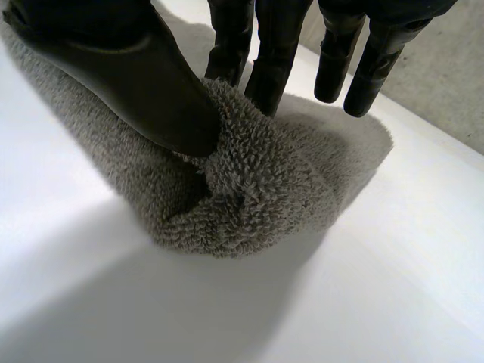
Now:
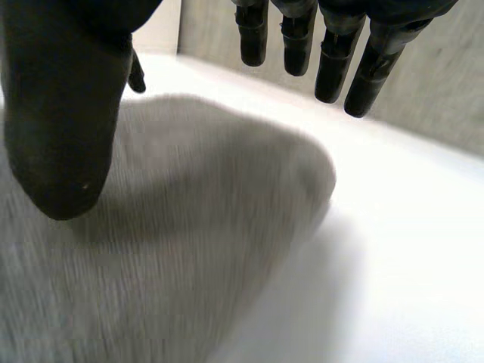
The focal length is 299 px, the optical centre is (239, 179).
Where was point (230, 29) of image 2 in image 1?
out of view
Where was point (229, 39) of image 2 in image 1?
out of view
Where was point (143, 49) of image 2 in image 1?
out of view
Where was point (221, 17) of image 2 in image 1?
out of view
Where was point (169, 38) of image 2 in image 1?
out of view
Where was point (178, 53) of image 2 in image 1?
out of view
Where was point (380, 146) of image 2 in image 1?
[309, 68]
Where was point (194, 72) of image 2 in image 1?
out of view
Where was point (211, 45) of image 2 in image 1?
out of view
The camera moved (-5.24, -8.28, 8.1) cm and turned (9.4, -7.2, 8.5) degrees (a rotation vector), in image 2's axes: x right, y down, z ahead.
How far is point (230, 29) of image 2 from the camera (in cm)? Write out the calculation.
Match in image 1: out of view, so can't triangulate
Depth ≈ 78.7 cm
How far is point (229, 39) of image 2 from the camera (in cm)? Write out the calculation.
Match in image 1: out of view, so can't triangulate
Depth ≈ 79.8 cm
